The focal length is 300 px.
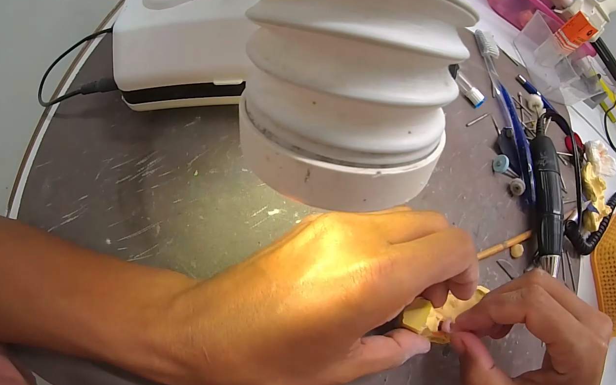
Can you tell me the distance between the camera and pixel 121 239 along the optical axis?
0.490ft

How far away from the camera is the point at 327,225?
0.353ft

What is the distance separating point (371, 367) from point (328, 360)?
0.102 ft

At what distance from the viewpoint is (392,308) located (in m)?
0.092

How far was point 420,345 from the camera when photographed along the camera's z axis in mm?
130

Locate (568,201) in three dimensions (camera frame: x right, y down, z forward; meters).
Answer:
(0.260, 0.002, 0.218)

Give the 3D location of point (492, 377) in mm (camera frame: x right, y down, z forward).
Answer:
(92, 90, 107)

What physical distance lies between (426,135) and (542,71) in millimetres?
348

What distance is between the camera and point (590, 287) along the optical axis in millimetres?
210

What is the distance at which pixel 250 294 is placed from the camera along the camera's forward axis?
0.341 feet

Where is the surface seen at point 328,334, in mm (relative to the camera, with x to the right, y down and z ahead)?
(6, 46, 91)

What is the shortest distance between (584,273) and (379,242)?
0.978ft

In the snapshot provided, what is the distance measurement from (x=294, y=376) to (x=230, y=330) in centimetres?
3.0

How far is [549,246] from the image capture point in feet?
0.561

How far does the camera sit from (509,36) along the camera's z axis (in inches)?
10.83

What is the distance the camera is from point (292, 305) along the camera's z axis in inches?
3.71
